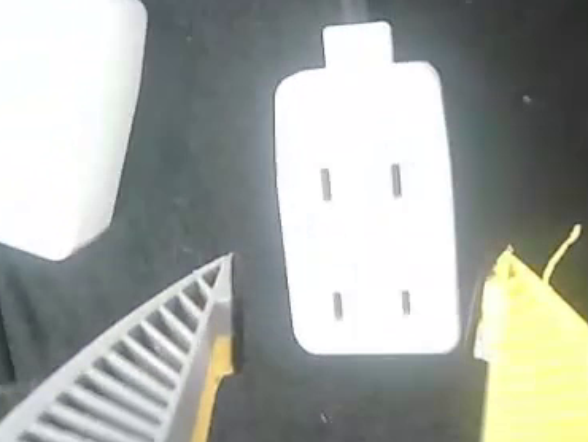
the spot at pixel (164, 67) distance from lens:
14.0 cm
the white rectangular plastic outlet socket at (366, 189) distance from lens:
11.0 cm
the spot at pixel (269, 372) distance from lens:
15.8 cm
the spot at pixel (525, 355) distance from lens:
9.9 cm
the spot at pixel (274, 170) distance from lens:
14.2 cm
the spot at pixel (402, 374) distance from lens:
15.0 cm
